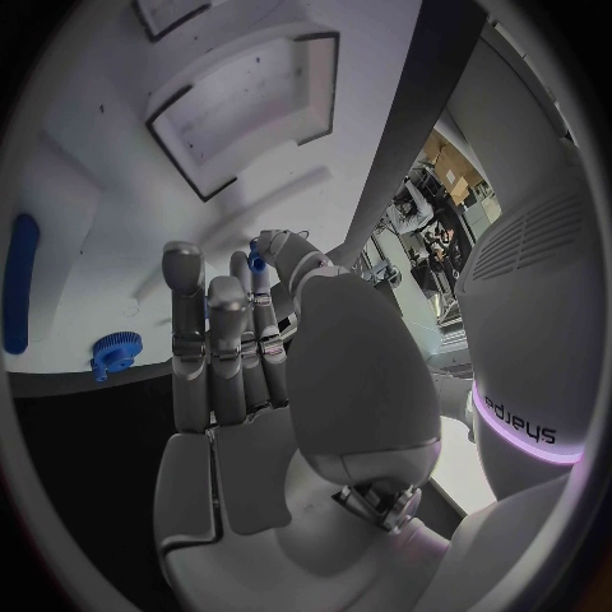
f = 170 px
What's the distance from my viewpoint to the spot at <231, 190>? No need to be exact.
9 centimetres
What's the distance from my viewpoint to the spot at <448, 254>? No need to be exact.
199 centimetres
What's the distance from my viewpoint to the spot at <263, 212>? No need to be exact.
12 centimetres
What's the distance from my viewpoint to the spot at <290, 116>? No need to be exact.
5 centimetres
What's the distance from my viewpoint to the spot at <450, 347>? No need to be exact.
288 centimetres
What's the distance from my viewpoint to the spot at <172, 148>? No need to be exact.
4 centimetres
